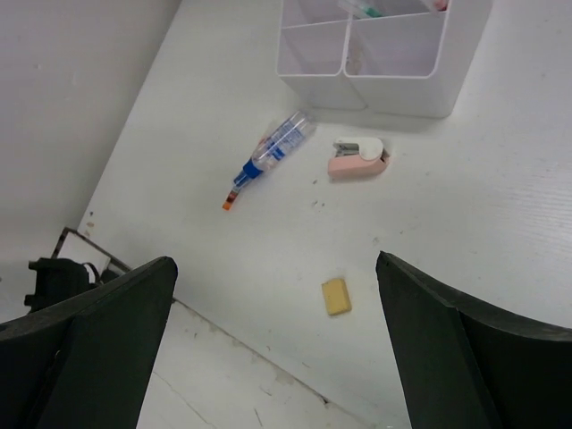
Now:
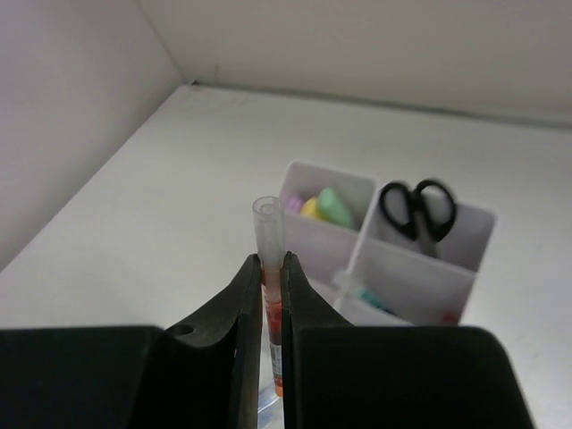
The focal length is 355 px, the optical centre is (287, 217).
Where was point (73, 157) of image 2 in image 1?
[136, 44]
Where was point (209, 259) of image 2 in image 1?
[257, 74]
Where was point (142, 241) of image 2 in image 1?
[203, 84]
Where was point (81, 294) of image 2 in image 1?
[170, 137]
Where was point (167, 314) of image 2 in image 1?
[233, 124]
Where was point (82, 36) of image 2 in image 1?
out of view
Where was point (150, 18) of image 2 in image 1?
out of view
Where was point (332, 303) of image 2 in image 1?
[347, 35]
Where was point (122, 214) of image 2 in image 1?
[184, 73]
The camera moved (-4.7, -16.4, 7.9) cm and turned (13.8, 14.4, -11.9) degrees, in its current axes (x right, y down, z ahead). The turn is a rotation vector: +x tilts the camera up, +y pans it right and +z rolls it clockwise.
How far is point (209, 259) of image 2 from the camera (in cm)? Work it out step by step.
Match in image 1: (257, 74)
Lens distortion: small
With the camera's turn undone = (257, 74) rotated by (-13.8, -14.4, 11.9) degrees = (190, 150)
Parallax in y = 150 - 259 = -109 px
Pixels from centre = 150 - 217 = -67 px
Depth = (focal length · move down - pixels from centre · move ahead) / parallax = (355 · (-16.4) - (-67) · 7.9) / (-109) = (-5822 - (-529.3)) / (-109) = -5292.7 / (-109) = 48.6 cm
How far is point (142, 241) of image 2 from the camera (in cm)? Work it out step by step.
Match in image 1: (203, 84)
Lens distortion: small
With the camera's turn undone = (203, 84) rotated by (-13.8, -14.4, 11.9) degrees = (133, 144)
Parallax in y = 144 - 241 = -97 px
Pixels from centre = 144 - 217 = -73 px
Depth = (focal length · move down - pixels from centre · move ahead) / parallax = (355 · (-16.4) - (-73) · 7.9) / (-97) = (-5822 - (-576.7)) / (-97) = -5245.3 / (-97) = 54.1 cm
